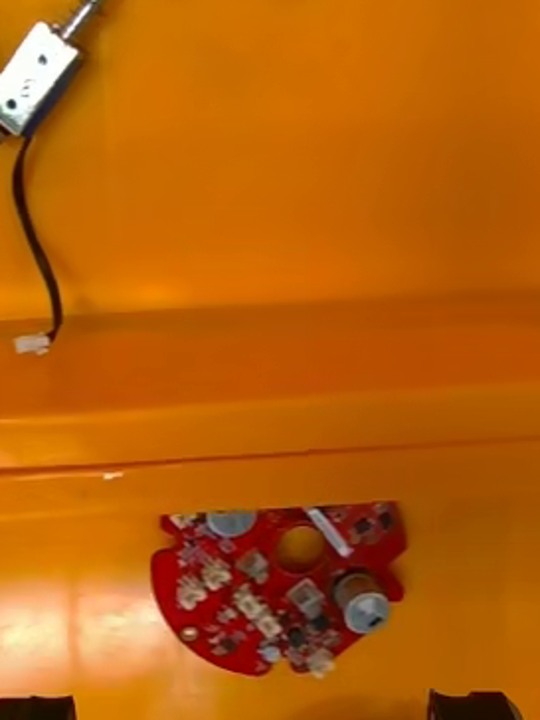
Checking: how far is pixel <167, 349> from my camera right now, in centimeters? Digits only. 23.1
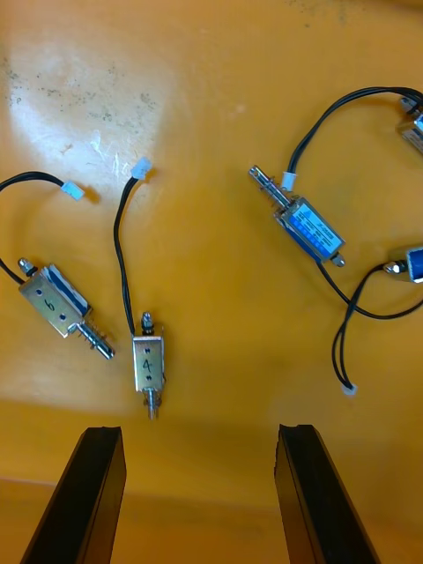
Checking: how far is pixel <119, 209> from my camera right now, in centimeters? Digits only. 15.9
